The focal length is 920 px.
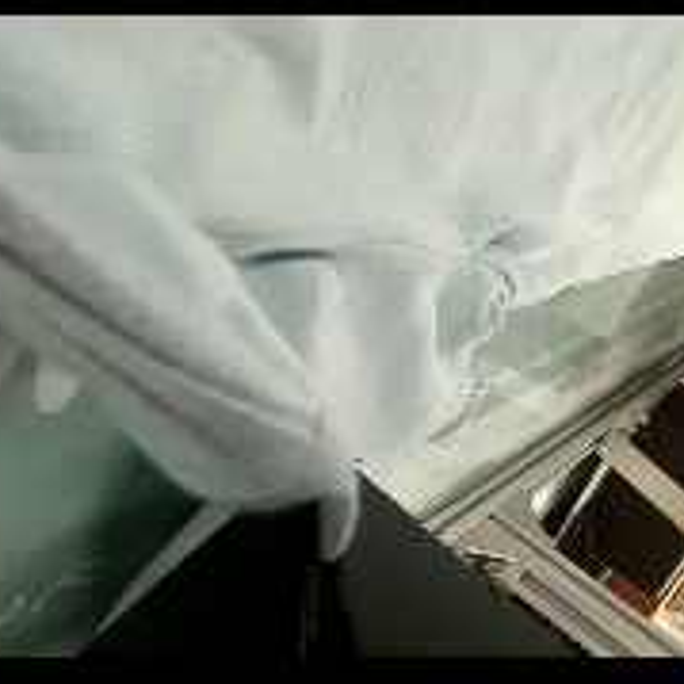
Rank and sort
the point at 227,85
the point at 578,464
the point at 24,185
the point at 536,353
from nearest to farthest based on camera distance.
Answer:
the point at 24,185 < the point at 227,85 < the point at 536,353 < the point at 578,464

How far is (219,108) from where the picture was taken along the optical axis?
158 mm

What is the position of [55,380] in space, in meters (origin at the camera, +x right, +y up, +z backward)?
(-0.051, -0.007, -0.162)

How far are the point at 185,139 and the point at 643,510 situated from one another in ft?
1.865

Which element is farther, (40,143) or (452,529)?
(452,529)

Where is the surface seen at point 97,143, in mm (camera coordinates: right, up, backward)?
(-37, 30, -140)

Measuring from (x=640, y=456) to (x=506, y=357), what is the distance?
253 mm

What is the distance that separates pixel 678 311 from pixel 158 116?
1.694 ft

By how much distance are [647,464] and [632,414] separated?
4.0 cm

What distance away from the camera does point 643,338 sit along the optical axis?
560mm

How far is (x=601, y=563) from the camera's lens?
67.3cm

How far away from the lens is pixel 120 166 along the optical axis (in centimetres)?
14.4

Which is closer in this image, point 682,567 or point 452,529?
point 452,529

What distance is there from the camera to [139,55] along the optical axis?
0.137 metres

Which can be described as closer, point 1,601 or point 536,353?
point 1,601

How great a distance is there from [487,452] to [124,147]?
0.303 meters

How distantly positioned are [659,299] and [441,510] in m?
0.212

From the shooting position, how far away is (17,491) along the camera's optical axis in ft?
0.563

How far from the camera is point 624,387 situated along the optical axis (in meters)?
0.602

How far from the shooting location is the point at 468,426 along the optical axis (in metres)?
0.373

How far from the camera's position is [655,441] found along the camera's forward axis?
0.636m

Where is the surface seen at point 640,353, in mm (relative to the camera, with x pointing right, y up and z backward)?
(188, -7, -580)

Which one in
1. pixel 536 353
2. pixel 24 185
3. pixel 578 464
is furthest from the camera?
pixel 578 464
